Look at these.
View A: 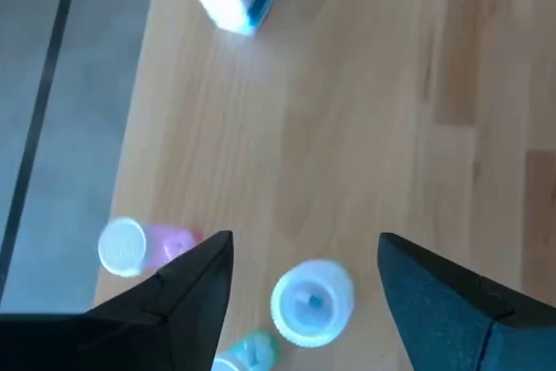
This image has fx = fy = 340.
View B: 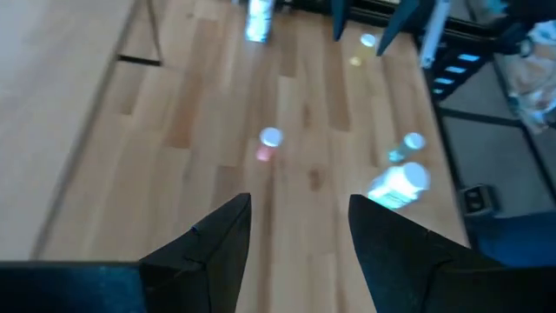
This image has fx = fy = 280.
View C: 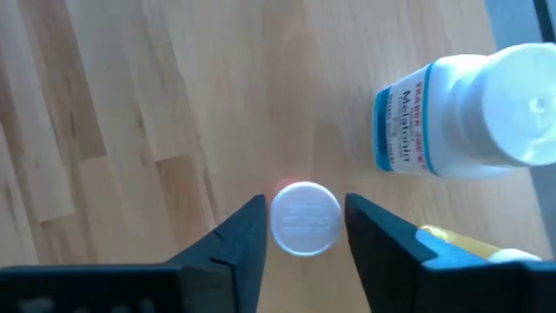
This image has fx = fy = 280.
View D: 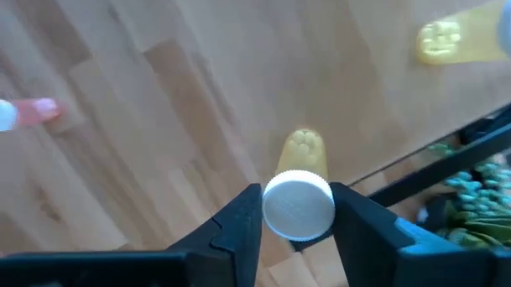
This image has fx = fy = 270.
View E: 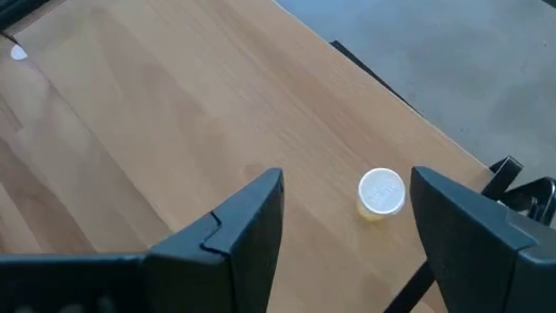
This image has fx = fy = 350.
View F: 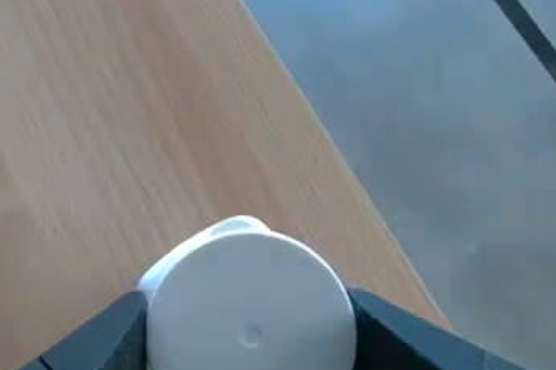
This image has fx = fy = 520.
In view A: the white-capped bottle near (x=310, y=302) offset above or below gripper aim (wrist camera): down by 3.5 cm
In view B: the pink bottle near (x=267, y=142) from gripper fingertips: 28.0 cm
